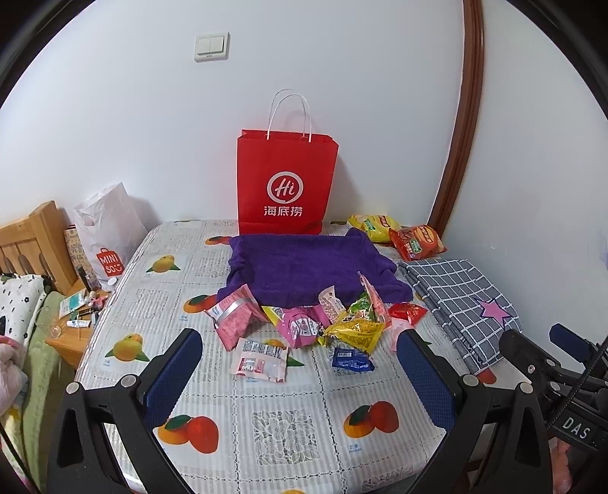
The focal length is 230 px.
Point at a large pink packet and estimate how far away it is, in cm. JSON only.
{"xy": [233, 312], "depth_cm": 34.7}
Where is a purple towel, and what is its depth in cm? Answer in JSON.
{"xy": [285, 271], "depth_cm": 50.8}
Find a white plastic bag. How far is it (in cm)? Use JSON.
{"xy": [110, 230], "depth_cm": 47.5}
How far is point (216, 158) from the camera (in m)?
0.570
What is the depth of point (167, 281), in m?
0.442
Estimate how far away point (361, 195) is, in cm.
71.4
